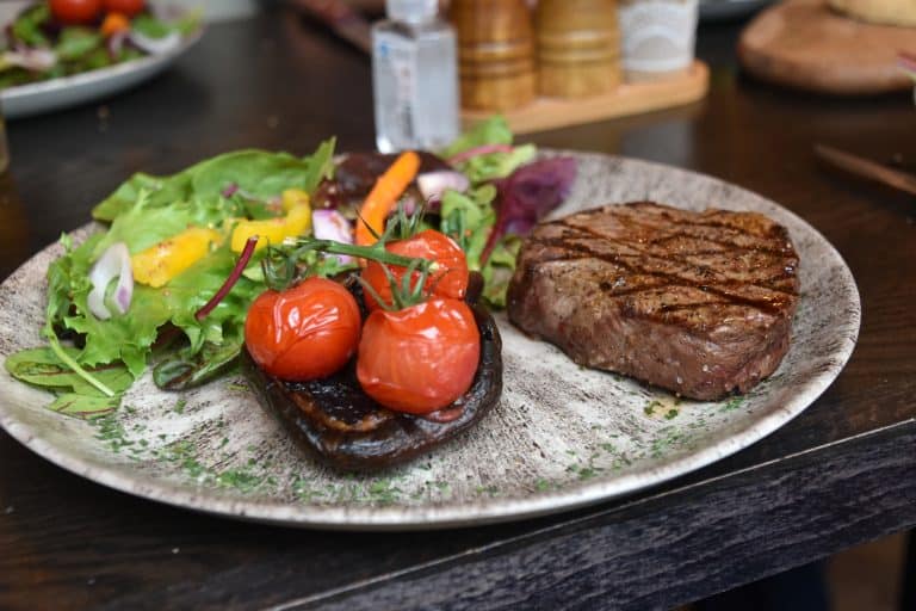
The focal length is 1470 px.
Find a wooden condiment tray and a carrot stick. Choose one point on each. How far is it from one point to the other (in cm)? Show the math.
Wooden condiment tray: pixel (605, 103), depth ≈ 77.1 cm
Carrot stick: pixel (385, 197), depth ≈ 58.8 cm
Offset in the image plane ≈ 12.3 cm
Depth offset = 77.1 − 58.8 = 18.3 cm
Straight-line distance = √(offset in the image plane² + depth offset²) = √(12.3² + 18.3²) = 22.0 cm
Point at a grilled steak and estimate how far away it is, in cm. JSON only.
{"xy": [661, 295], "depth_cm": 49.6}
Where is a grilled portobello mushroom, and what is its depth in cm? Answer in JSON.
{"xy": [370, 421], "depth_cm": 45.3}
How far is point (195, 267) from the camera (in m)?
0.545
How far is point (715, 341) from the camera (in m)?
0.478
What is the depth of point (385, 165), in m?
0.603
